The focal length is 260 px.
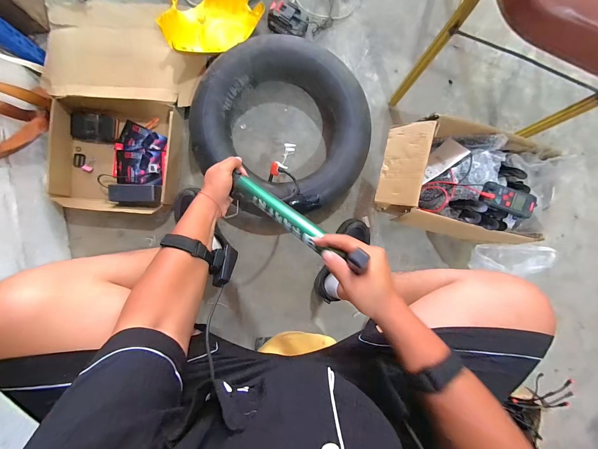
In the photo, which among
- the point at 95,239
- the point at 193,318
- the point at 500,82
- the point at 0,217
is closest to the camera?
the point at 193,318

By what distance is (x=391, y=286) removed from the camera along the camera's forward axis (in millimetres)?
344

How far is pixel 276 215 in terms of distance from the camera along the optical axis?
1.393 feet

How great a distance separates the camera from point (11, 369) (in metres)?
0.29

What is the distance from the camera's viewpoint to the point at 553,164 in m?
0.61

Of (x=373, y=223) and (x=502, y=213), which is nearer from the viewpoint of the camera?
(x=502, y=213)

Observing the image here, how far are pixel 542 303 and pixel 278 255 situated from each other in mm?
612

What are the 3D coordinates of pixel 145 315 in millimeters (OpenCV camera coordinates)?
(-194, 115, 325)

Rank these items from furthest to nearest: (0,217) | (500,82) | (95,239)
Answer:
(500,82) → (95,239) → (0,217)

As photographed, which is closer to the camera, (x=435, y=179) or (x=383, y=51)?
(x=435, y=179)

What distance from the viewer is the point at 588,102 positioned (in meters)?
0.62

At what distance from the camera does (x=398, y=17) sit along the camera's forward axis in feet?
2.73

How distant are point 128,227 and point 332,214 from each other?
2.006 feet

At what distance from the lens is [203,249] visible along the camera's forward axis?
0.41 meters

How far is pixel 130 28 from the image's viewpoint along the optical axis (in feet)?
2.39

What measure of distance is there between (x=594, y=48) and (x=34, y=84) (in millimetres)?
1280

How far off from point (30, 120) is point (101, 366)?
0.78 metres

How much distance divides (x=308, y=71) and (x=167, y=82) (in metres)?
0.41

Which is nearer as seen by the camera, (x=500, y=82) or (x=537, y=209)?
(x=537, y=209)

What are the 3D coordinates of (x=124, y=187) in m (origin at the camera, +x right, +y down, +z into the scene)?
(-0.490, -0.104, 0.725)

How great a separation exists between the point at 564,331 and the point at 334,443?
114.9 cm

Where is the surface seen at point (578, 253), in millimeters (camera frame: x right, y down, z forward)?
(964, 99, 889)

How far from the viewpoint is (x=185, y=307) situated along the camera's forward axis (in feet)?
1.18
